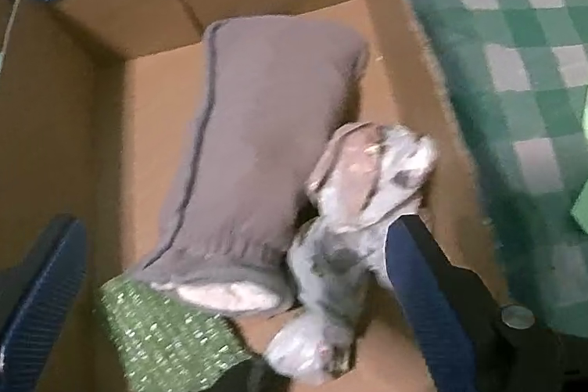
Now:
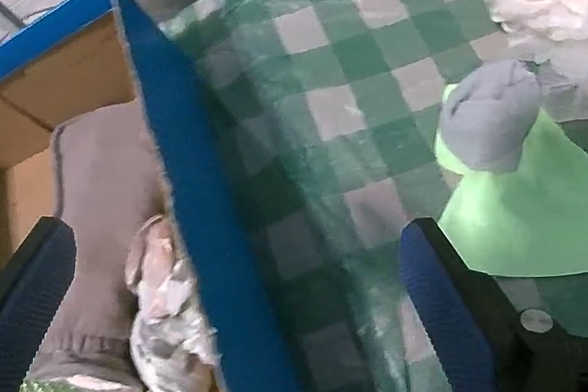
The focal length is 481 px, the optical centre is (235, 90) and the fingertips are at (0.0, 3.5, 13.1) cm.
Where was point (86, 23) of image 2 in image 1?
out of view
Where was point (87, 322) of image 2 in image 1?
[255, 225]
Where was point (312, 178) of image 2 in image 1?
[488, 121]
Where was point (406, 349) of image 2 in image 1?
[557, 293]
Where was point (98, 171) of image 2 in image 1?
[276, 71]
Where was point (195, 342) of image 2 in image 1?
[380, 257]
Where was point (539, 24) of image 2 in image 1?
out of view
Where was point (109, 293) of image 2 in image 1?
[289, 196]
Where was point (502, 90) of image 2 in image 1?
out of view
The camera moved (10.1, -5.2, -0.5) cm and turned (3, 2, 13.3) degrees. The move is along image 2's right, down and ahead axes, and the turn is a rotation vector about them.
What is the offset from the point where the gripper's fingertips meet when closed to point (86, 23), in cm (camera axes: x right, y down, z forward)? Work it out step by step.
Match in image 1: out of view, so can't triangulate
Depth by eye ≈ 29.3 cm
Right of the camera ≈ -9.5 cm
Down from the camera ≈ -4.3 cm
From the fingertips = (right, down, depth) - fingertips = (-9.5, -4.3, 29.3) - (0.0, 3.5, 13.1) = (-9.5, -7.8, 16.2) cm
Is that point where the fingertips would close? no
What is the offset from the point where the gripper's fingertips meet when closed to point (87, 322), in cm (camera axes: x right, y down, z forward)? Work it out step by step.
Match in image 1: (255, 225)
Lens distortion: too large to triangulate
Depth by eye ≈ 23.5 cm
Right of the camera ≈ -8.2 cm
Down from the camera ≈ 12.8 cm
From the fingertips = (right, down, depth) - fingertips = (-8.2, 12.8, 23.5) - (0.0, 3.5, 13.1) = (-8.2, 9.3, 10.4) cm
Is that point where the fingertips would close? no
